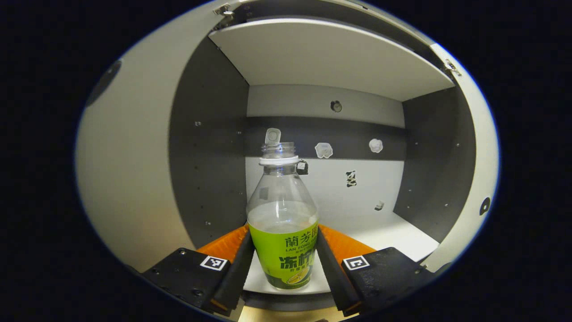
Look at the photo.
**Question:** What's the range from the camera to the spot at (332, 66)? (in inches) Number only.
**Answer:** 8.6

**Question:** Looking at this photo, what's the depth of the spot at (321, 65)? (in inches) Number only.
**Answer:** 8.7

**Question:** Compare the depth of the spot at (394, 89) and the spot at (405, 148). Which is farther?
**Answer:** spot at (405, 148)

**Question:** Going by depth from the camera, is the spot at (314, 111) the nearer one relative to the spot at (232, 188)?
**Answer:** No

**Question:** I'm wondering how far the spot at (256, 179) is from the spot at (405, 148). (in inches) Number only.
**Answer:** 17.8

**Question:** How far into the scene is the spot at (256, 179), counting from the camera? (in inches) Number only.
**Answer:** 13.3

